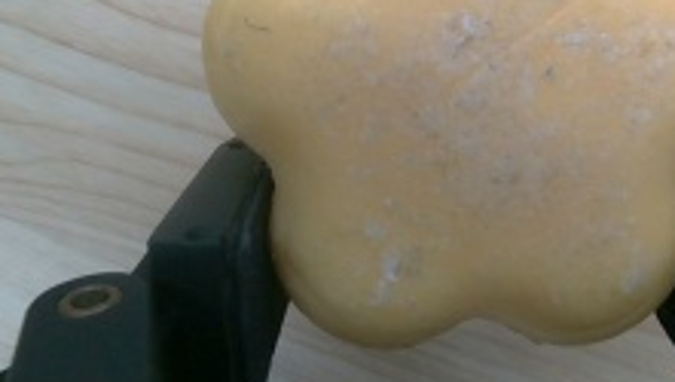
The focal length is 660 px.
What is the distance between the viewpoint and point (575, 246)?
7.1 cm

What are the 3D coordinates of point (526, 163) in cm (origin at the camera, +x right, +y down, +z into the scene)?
(2.1, -0.3, 7.0)

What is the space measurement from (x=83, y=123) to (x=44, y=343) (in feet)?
0.285

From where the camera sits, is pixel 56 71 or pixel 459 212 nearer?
pixel 459 212

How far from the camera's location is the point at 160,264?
2.83 inches

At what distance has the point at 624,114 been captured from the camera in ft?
0.222

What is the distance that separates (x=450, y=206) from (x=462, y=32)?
0.019 meters

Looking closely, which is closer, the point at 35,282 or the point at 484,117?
the point at 484,117

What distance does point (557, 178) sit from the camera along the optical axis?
7.0 cm

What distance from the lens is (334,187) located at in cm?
7.3

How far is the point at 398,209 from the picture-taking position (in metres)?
0.073

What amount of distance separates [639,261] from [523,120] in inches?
0.84

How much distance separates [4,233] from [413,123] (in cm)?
11.2

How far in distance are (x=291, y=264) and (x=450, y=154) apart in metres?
0.024

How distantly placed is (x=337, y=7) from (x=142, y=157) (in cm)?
8.8

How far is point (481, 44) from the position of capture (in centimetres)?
6.6

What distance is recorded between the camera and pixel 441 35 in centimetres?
6.6

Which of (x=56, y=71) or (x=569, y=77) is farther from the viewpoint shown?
(x=56, y=71)

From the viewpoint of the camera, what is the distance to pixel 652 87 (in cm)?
6.7

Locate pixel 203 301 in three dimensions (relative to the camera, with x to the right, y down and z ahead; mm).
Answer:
(-14, 11, 72)

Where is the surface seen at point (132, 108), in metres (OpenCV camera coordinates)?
(-0.041, -0.017, 0.143)
